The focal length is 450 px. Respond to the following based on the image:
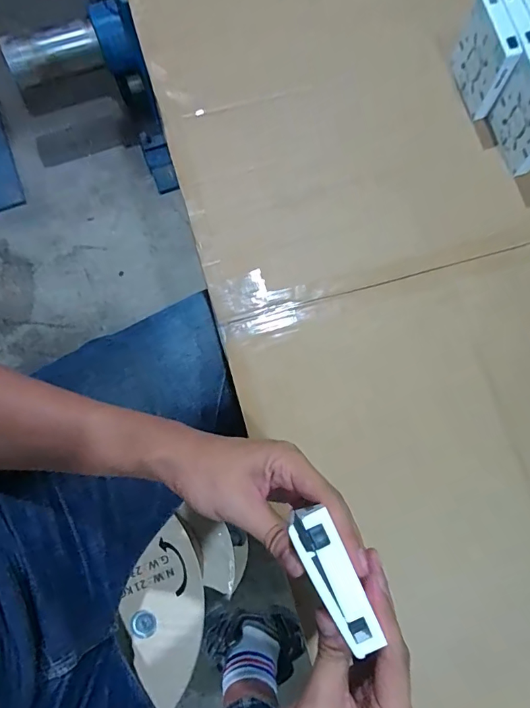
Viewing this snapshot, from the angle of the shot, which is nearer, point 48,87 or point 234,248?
point 234,248

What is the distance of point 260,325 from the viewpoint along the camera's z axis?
0.51 meters

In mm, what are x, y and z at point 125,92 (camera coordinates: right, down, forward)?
(-405, -756, 1458)

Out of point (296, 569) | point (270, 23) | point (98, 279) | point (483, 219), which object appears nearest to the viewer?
point (296, 569)

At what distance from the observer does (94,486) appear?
1.413 feet

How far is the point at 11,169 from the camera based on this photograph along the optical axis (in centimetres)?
148.4

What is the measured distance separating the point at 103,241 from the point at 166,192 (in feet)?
0.79

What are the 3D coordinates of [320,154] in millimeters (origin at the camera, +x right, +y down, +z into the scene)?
(70, -240, 587)

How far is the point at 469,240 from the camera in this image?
0.54 meters

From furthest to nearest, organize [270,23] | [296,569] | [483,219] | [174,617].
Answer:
[270,23], [483,219], [174,617], [296,569]

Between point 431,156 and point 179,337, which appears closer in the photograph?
point 179,337

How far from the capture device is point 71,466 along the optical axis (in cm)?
35.2

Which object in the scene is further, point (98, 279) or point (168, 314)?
point (98, 279)

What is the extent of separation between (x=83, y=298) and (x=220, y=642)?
1023 mm

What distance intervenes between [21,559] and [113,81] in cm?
142.2

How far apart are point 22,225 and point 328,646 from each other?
1.48 meters

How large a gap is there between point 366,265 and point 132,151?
1175 mm

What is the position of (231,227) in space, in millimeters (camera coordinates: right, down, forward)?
(-37, -142, 545)

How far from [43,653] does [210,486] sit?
20.1cm

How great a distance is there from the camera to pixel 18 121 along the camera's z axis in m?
1.50

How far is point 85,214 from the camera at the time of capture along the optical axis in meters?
1.40

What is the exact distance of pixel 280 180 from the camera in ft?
1.88

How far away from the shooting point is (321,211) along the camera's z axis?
557 millimetres
